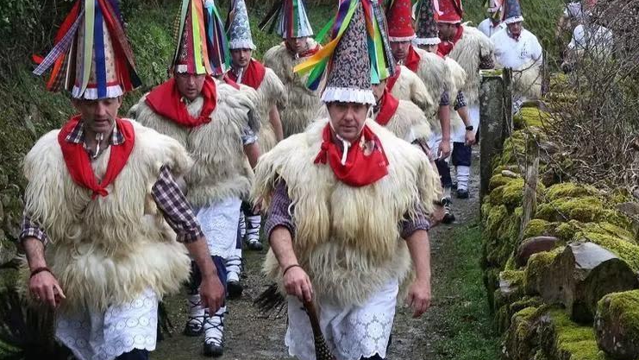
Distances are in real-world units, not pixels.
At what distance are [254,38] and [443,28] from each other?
465 cm

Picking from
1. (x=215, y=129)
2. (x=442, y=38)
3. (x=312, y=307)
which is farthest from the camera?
(x=442, y=38)

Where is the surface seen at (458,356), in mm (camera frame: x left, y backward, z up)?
(-965, -8837, -1229)

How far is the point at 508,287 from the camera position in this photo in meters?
7.72

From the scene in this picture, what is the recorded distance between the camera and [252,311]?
10250 millimetres

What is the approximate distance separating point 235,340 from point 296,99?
374 centimetres

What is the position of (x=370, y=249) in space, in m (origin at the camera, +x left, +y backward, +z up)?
(-0.25, -6.19, -0.34)

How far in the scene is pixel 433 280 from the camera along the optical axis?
11.2m

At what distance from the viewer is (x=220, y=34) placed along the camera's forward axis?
1092 centimetres

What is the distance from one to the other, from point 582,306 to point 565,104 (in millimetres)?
5499

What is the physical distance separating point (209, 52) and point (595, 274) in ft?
17.6

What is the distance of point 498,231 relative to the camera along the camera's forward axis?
9.81m

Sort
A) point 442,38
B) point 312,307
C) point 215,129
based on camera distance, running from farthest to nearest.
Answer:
point 442,38, point 215,129, point 312,307

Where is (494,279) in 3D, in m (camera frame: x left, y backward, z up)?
(-1.27, -9.20, -0.72)

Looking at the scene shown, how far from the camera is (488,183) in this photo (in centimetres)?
1286

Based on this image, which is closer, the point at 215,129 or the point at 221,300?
the point at 221,300

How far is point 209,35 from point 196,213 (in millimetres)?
1864

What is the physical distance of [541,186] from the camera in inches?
362

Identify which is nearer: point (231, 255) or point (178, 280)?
point (178, 280)

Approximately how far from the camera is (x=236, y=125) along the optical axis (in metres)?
9.49

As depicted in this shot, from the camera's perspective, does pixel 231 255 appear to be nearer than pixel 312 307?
No

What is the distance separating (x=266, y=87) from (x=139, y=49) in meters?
3.78

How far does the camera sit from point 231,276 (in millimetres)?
10444
